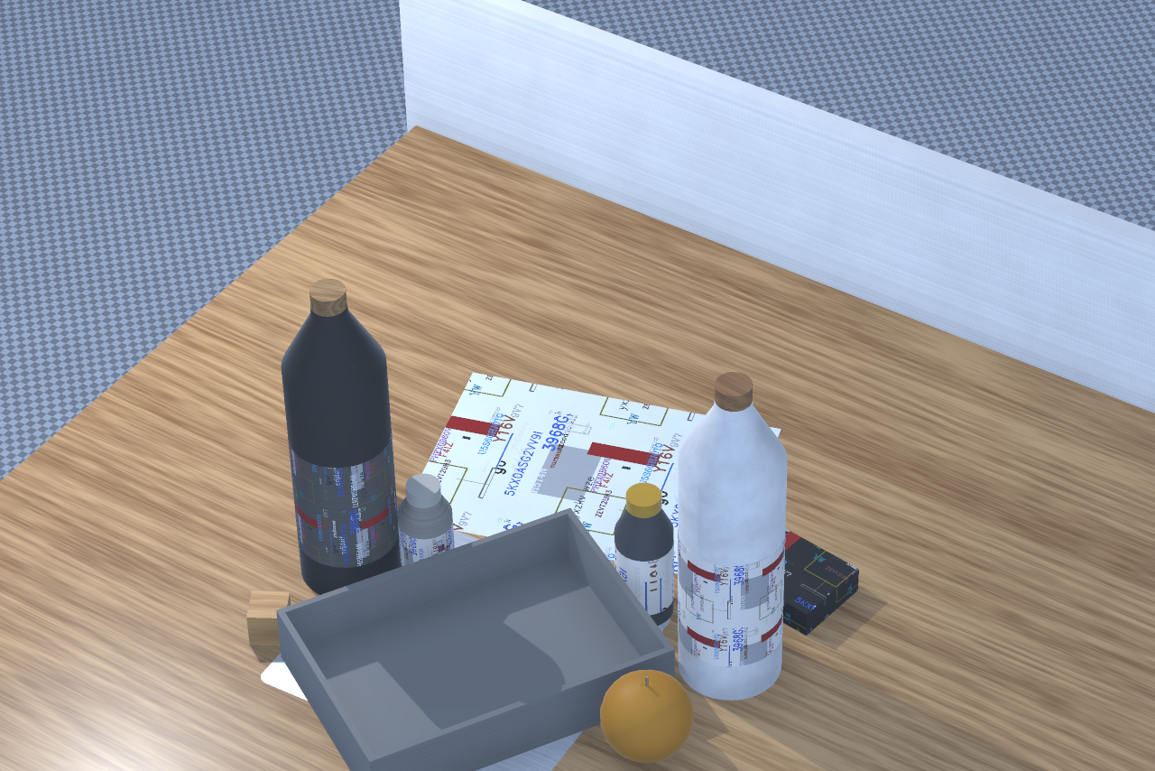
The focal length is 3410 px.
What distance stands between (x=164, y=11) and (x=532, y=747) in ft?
7.077

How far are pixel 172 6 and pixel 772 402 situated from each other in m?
1.846

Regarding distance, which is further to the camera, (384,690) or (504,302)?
(504,302)

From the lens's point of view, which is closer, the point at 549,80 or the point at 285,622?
the point at 285,622

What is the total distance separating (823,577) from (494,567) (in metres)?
0.285

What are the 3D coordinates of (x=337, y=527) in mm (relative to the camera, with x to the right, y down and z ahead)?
(-205, 121, 2905)

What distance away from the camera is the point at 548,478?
3.077m

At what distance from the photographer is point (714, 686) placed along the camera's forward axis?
285.5cm

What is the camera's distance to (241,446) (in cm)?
311.9

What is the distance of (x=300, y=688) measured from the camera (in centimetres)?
288.0

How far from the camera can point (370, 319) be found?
10.678ft

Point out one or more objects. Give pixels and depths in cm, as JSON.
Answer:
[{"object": "bottle", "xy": [424, 520], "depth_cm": 292.2}, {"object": "bin", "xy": [471, 650], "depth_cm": 290.8}]

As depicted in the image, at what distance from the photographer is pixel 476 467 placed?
3.091 metres

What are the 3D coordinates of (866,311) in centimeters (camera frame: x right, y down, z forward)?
(27.5, -7.0, 324.9)

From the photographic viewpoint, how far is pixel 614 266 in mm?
3308

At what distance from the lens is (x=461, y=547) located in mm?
2929

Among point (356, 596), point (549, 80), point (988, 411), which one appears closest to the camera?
point (356, 596)

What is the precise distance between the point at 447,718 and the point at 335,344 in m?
0.327
